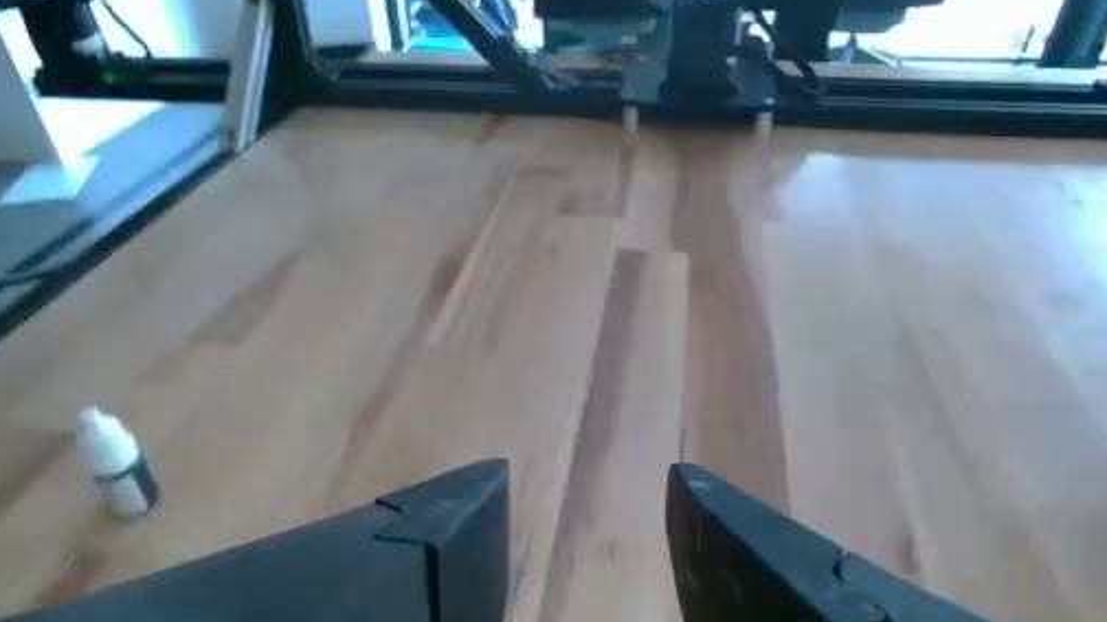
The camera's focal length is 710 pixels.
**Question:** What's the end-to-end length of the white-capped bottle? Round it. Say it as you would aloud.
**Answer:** Five centimetres

